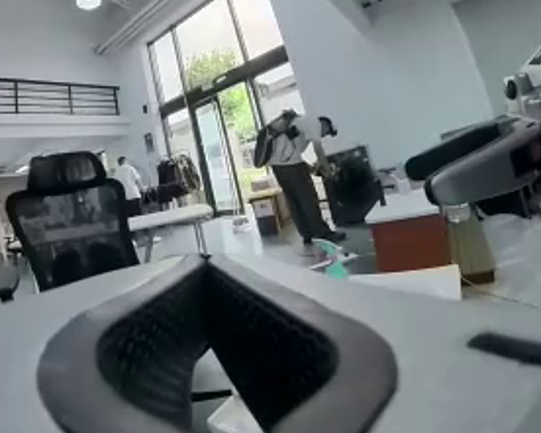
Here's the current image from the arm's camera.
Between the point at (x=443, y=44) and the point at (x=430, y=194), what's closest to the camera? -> The point at (x=430, y=194)
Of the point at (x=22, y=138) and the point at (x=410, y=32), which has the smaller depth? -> The point at (x=410, y=32)
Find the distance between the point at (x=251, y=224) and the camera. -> Roughly 4.73m
